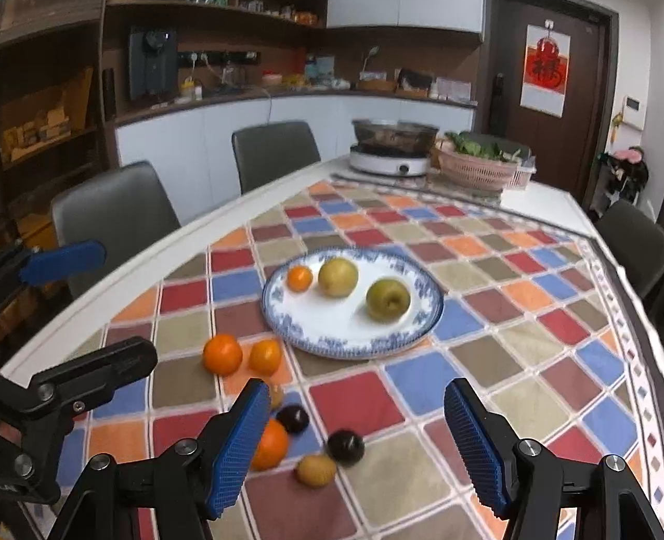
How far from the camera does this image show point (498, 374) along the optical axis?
0.282 m

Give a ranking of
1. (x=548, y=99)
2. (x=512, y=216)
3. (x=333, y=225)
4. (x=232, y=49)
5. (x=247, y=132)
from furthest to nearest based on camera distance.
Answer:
(x=548, y=99)
(x=232, y=49)
(x=247, y=132)
(x=512, y=216)
(x=333, y=225)

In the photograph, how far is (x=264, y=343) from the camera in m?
0.292

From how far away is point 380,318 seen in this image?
0.339 meters

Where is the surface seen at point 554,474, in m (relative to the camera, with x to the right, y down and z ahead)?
(0.056, 0.051, 0.054)

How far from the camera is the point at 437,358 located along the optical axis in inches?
12.03

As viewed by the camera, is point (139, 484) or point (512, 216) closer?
point (139, 484)

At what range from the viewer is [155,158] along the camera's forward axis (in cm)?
94.9

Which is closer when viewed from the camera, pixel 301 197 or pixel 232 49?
pixel 301 197

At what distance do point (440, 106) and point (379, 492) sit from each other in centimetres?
202.0

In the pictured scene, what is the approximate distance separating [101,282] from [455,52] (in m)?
2.285

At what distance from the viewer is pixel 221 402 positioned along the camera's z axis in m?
0.260

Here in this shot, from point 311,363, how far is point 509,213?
62.8 centimetres

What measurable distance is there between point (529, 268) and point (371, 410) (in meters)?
0.379

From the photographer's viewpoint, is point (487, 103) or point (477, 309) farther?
point (487, 103)

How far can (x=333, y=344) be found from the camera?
31.0 centimetres

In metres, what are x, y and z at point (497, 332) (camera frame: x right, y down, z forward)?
(0.193, 0.071, 0.334)

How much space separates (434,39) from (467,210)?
5.960 ft

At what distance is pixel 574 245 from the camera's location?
0.558 m

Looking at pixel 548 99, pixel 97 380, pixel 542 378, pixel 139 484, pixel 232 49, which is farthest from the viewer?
pixel 548 99

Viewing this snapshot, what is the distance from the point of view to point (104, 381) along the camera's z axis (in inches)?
3.42

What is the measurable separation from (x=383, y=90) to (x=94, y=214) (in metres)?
1.863

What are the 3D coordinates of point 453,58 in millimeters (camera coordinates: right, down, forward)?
(778, -1461, 1715)
